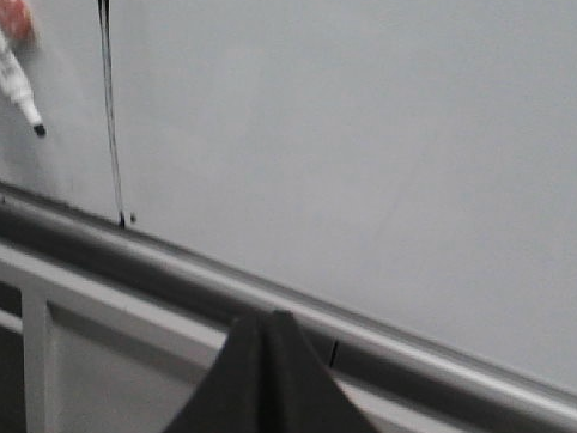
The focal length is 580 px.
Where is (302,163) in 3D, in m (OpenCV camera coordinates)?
(0.007, -0.027, 0.293)

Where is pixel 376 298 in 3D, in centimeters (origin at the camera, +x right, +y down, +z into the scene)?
(4.6, 4.3, 31.1)

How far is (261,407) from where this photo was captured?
0.294ft

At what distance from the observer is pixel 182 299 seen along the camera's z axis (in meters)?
0.36

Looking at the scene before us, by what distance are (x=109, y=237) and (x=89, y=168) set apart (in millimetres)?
44

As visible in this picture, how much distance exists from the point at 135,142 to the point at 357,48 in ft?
0.45

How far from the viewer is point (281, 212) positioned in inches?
12.18

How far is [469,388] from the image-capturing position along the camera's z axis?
1.023ft

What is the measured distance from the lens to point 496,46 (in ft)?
0.79

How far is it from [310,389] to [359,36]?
0.20 meters

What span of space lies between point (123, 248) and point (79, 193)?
4.3 centimetres

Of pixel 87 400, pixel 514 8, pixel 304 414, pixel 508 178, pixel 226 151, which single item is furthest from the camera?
pixel 87 400

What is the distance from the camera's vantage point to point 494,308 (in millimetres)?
290

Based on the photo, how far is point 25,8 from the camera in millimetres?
306

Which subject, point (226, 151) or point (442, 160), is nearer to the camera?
point (442, 160)

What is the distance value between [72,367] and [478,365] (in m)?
0.27

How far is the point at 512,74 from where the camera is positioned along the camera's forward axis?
243mm

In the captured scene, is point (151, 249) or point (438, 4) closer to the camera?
point (438, 4)

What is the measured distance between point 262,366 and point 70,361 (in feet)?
1.19

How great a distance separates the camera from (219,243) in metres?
0.33

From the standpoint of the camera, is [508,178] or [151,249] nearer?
[508,178]

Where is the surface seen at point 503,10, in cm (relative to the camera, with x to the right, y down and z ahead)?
(8.5, -8.2, 23.5)

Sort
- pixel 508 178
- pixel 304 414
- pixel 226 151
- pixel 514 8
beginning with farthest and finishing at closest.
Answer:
pixel 226 151 → pixel 508 178 → pixel 514 8 → pixel 304 414
